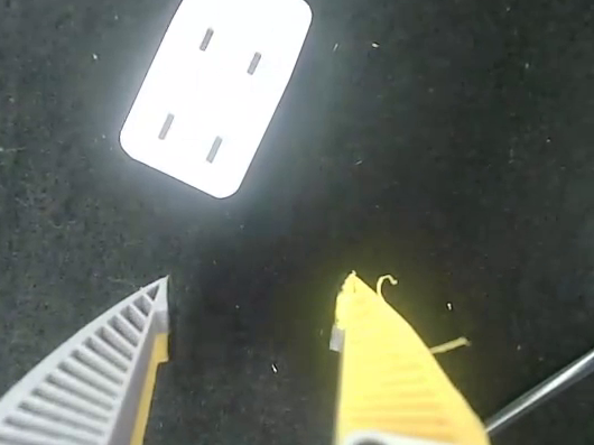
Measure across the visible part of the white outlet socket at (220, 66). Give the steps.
Real span: about 2.9 cm
Endpoints: (163, 39), (282, 95)
Span in the image = sqrt((282 - 163)^2 + (95 - 39)^2) = 132 px
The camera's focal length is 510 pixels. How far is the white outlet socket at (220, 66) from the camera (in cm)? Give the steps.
Distance = focal length * real span / span in the image = 510 * 2.9 / 132 = 11.2 cm
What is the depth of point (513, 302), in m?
0.142
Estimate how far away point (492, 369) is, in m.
0.144
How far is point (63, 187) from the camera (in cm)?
13.3
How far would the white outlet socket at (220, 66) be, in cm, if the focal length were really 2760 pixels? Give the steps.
Distance = focal length * real span / span in the image = 2760 * 2.9 / 132 = 60.6 cm
